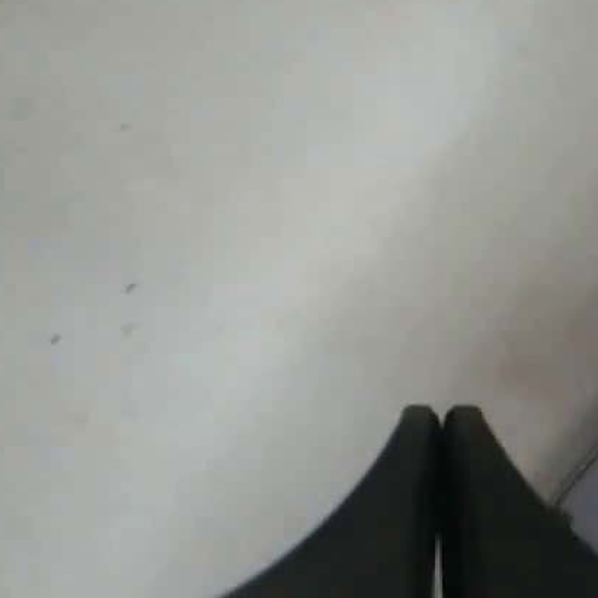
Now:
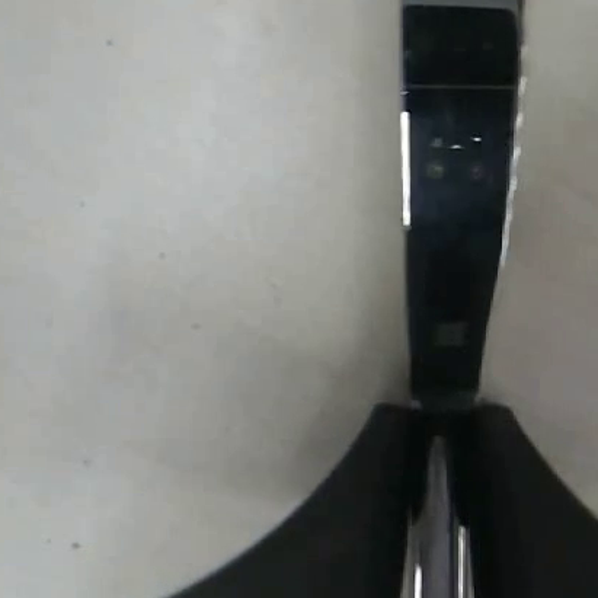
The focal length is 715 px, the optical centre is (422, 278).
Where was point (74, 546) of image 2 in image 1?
out of view
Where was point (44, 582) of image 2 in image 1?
out of view
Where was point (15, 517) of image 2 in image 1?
out of view
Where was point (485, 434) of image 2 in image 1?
on the gripper
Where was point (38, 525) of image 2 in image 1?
out of view
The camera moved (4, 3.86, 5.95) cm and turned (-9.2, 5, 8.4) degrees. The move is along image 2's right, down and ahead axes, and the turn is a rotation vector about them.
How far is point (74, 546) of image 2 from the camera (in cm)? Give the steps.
Match in image 1: out of view, so can't triangulate
Depth by eye ≈ 12.9 cm
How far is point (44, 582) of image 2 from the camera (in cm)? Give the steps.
Match in image 1: out of view, so can't triangulate
Depth by eye ≈ 13.1 cm
